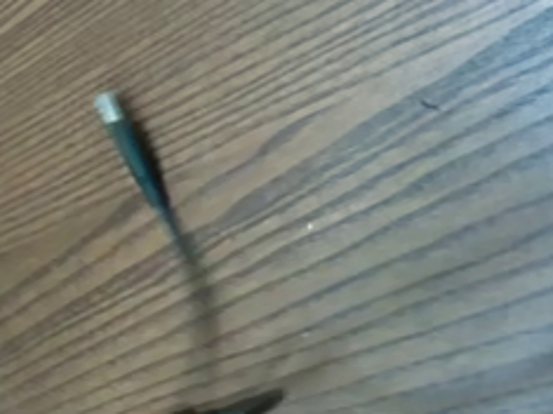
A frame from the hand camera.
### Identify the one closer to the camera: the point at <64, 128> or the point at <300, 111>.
point at <300, 111>

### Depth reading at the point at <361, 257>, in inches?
10.7

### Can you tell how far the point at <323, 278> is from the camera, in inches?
11.0

